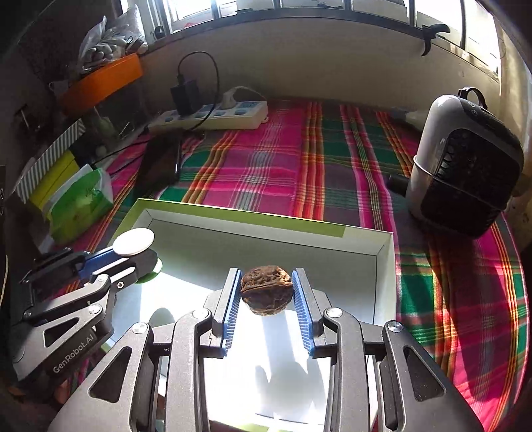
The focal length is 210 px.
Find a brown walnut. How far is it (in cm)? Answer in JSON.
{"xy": [266, 288], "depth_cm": 10.5}
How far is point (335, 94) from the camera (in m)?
0.361
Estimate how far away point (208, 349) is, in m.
0.065
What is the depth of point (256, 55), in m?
0.329
